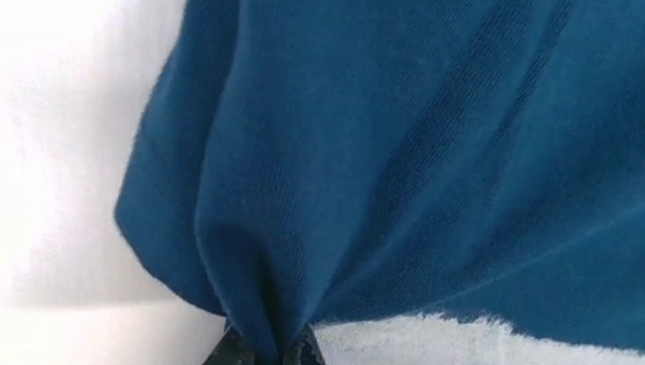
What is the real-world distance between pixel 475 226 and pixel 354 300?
36mm

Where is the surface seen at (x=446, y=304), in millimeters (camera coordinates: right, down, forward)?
(34, 34, 162)

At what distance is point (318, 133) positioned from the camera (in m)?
0.126

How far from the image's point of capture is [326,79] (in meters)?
0.124

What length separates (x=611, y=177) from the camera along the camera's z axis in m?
0.150

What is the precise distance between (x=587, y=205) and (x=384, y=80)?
0.211 ft

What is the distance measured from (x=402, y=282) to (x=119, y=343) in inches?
2.97

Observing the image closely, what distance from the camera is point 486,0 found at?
0.126 metres

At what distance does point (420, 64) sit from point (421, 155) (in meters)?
0.020

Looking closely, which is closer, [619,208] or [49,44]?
[49,44]

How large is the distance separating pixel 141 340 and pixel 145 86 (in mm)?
67

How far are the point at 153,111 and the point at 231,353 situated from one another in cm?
5.2

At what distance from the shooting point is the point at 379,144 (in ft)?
0.438

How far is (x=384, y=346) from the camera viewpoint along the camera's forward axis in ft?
0.537

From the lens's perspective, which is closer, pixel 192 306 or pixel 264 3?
pixel 264 3

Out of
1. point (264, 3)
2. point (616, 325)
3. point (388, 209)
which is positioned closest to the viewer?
point (264, 3)

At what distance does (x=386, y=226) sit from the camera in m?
0.141

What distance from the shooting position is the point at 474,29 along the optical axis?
12.8 cm

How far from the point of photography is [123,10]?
121mm

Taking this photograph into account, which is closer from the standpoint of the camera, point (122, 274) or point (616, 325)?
point (122, 274)

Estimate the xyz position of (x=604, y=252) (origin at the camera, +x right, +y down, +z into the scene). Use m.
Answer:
(0.078, 0.020, 0.165)

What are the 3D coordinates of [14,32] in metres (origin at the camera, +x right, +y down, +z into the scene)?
(-0.061, -0.029, 0.117)

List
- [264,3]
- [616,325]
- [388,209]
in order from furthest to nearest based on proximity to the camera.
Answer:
[616,325], [388,209], [264,3]
